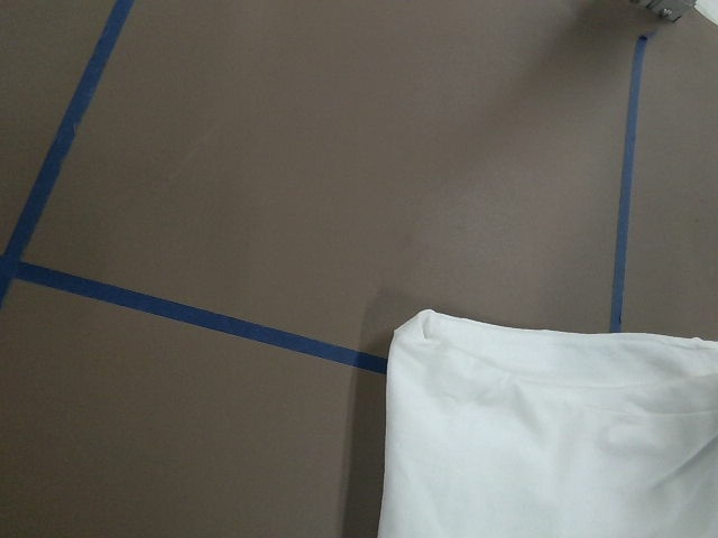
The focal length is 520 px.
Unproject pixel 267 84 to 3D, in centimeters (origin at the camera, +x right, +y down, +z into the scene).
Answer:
(-6.3, -12.8, 35.5)

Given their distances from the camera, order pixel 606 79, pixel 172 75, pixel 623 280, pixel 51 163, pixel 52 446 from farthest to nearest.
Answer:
pixel 606 79 > pixel 623 280 > pixel 172 75 > pixel 51 163 > pixel 52 446

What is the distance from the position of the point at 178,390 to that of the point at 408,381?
0.140 meters

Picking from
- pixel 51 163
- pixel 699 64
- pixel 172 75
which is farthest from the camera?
pixel 699 64

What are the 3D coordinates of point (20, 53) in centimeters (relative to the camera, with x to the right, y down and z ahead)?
(-20.6, -13.3, 31.5)

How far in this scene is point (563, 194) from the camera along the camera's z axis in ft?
1.324

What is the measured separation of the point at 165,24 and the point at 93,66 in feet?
0.182

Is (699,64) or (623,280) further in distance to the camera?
(699,64)

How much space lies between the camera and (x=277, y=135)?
13.75 inches

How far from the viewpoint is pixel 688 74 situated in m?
0.471

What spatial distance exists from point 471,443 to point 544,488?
0.060 meters

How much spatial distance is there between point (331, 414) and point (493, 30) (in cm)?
32.4

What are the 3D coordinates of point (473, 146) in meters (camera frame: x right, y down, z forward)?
(0.086, -0.094, 0.390)

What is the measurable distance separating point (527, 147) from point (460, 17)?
0.117 meters

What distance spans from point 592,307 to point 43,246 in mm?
367

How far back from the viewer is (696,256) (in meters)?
0.427

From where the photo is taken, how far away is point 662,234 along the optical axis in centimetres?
42.2

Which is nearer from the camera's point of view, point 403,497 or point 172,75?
point 403,497

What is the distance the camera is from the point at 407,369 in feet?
1.101

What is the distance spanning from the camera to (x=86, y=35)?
0.329 metres

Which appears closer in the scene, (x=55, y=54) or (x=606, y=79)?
(x=55, y=54)

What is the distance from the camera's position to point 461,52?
407mm

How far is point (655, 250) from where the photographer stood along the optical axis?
0.417 metres
